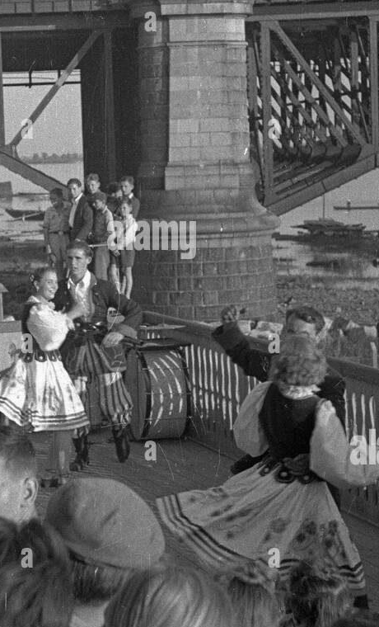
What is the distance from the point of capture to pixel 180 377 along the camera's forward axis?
1105cm

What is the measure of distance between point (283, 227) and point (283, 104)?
1703 centimetres

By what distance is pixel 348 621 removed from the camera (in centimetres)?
309

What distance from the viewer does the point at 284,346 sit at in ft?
19.6

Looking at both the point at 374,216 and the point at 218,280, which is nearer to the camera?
the point at 218,280

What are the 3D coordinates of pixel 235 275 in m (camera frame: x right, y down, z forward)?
(0.92, -0.78, 27.25)

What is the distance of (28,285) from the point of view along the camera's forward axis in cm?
933

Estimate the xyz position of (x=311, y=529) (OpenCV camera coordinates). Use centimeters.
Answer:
(54, 95, 598)

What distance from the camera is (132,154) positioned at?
93.2 feet

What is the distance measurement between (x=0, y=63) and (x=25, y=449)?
22854 millimetres

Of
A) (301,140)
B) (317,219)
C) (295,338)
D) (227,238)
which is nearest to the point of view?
(295,338)

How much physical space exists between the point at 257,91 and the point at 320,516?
25400mm

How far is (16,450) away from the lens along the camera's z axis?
4422mm

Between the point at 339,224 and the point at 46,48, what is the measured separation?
20813 millimetres

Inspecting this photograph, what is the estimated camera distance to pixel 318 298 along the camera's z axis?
39.7m

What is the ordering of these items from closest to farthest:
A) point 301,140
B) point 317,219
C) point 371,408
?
point 371,408 < point 301,140 < point 317,219

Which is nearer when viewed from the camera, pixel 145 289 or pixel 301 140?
pixel 145 289

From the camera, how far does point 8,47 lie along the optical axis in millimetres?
29773

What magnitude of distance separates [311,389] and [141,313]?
3874 mm

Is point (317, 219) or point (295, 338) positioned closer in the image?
point (295, 338)

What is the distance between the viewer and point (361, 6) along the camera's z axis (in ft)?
98.4

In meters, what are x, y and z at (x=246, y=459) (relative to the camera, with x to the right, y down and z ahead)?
(0.27, 0.69, 6.40)

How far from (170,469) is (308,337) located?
3960mm
